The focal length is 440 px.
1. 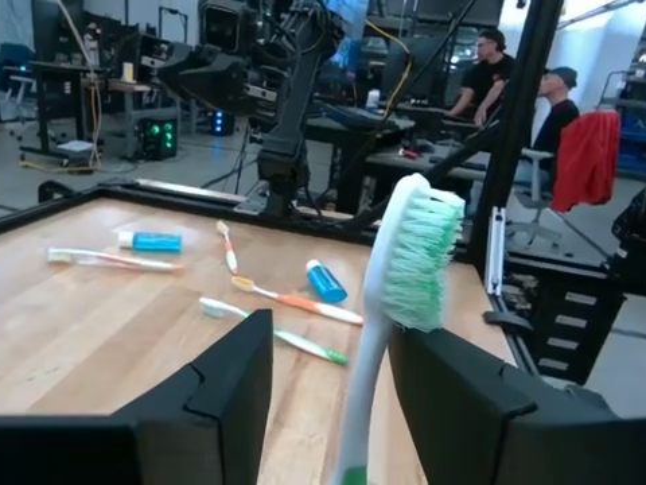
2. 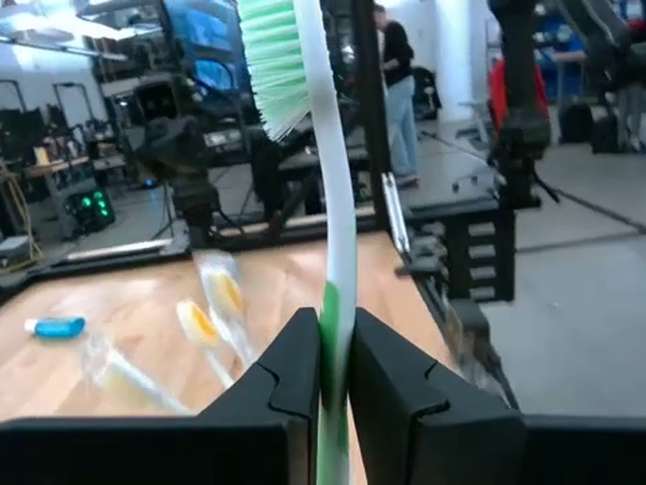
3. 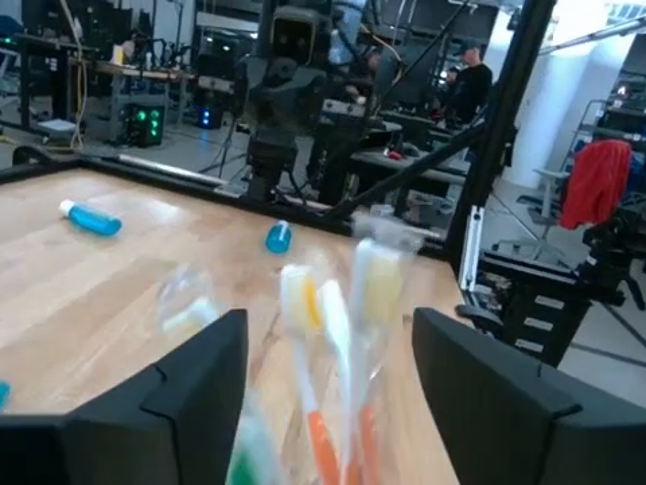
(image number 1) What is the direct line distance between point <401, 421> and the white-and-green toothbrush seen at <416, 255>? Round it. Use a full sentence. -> The Euclidean distance from point <401, 421> to the white-and-green toothbrush seen at <416, 255> measures 0.34 metres.
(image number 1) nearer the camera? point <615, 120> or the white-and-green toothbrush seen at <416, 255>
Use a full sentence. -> Of point <615, 120> and the white-and-green toothbrush seen at <416, 255>, the camera is closer to the white-and-green toothbrush seen at <416, 255>.
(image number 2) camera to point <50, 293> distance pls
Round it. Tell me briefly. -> The distance between the lens and point <50, 293> is 0.78 metres.
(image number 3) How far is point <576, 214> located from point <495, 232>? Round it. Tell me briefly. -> The estimated distance from point <495, 232> to point <576, 214> is 0.76 metres.
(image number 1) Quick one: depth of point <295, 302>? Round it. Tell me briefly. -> Looking through the camera, point <295, 302> is about 0.55 metres away.
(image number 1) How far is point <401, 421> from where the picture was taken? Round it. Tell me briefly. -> Measured from the camera, point <401, 421> is 0.39 metres away.
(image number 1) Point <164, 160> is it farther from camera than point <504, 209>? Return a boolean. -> true
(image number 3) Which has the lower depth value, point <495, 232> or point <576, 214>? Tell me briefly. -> Depth-wise, of point <495, 232> and point <576, 214>, the nearer is point <576, 214>.
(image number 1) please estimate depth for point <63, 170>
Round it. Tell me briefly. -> The image puts point <63, 170> at a depth of 4.16 metres.
